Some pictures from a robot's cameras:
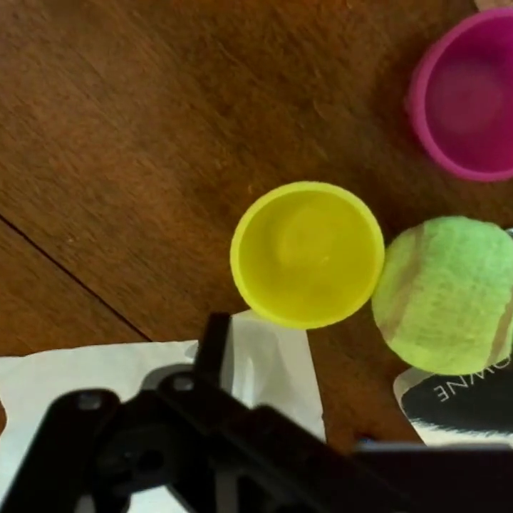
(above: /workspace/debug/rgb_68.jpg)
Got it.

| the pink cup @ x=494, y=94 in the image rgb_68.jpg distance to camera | 215 millimeters |
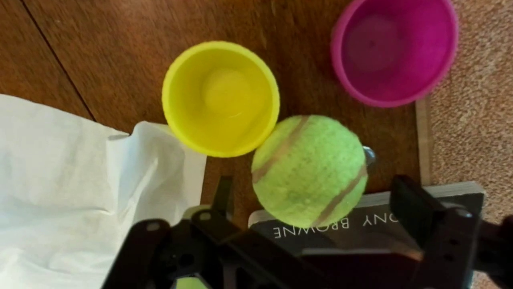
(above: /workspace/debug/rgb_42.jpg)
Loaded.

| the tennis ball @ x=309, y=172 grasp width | 57 millimeters |
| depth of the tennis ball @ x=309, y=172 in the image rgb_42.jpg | 138 millimeters |
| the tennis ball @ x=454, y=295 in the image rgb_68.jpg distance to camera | 185 millimeters |
